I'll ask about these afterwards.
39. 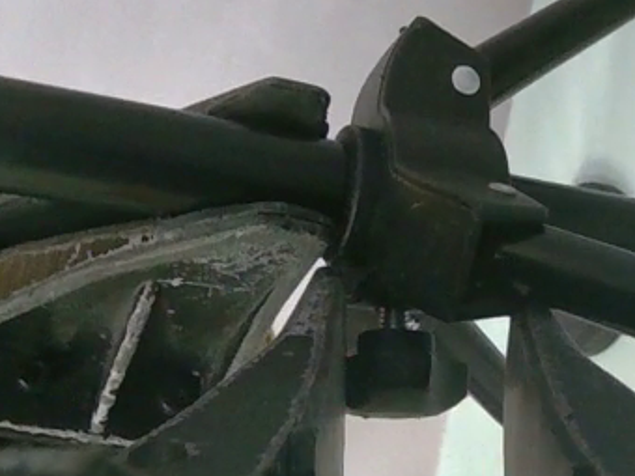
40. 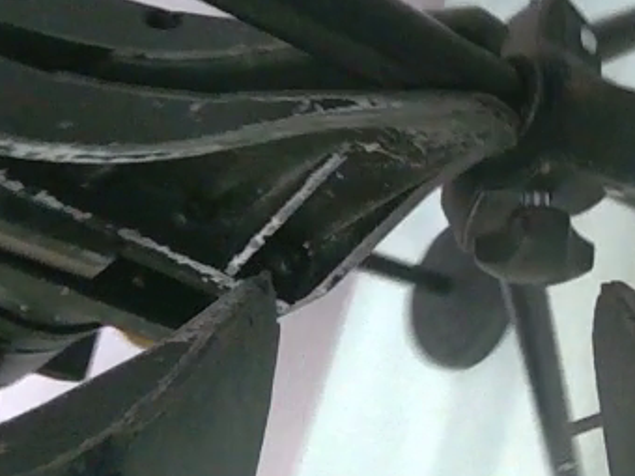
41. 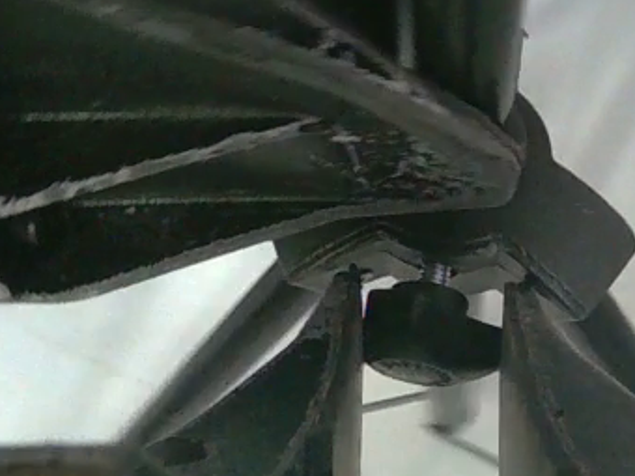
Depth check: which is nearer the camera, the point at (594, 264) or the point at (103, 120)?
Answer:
The point at (103, 120).
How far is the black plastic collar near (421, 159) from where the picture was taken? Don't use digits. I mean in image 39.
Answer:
Six inches.
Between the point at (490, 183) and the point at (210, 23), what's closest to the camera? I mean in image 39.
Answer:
The point at (490, 183).
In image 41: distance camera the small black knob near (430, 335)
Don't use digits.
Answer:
Five inches.
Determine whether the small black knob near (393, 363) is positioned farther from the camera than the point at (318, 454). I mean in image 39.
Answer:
Yes.
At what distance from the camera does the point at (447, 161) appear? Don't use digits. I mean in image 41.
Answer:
Five inches.
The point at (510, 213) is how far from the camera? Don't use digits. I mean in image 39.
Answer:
Five inches.
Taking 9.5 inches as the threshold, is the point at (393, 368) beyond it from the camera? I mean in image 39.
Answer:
No.
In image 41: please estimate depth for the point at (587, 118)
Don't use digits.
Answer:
Seventeen inches.
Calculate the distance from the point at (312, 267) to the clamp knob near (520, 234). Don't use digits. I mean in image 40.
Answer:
Two inches.
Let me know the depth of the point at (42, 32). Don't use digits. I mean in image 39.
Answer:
Twenty-five inches.
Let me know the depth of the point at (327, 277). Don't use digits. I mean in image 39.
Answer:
Six inches.
